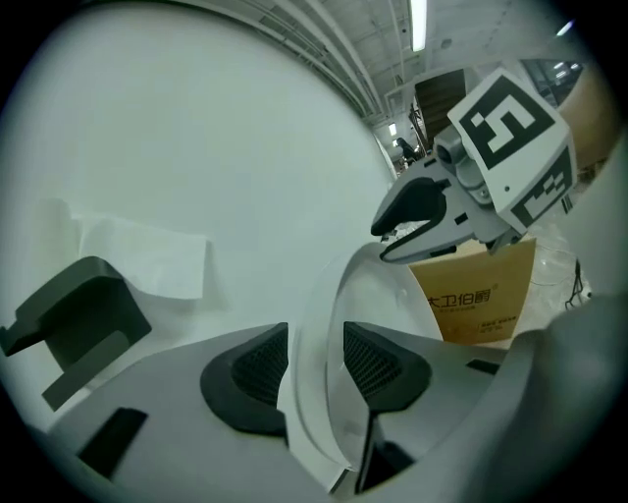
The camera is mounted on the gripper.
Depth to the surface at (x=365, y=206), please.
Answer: 34.9 in
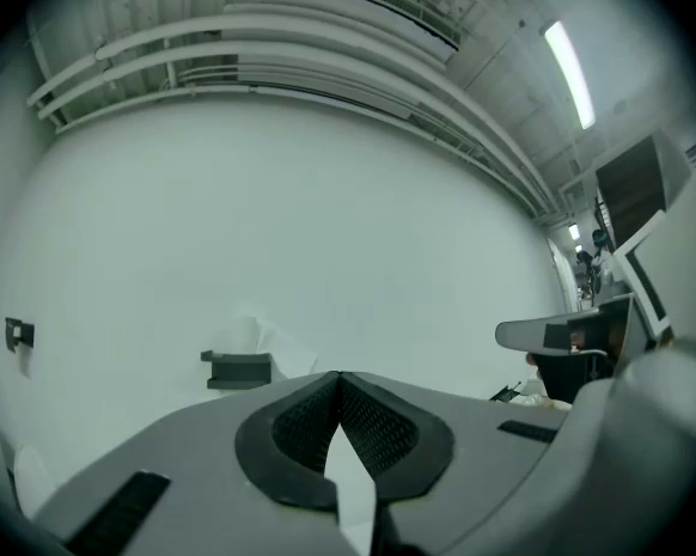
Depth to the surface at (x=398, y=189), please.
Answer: 36.4 in
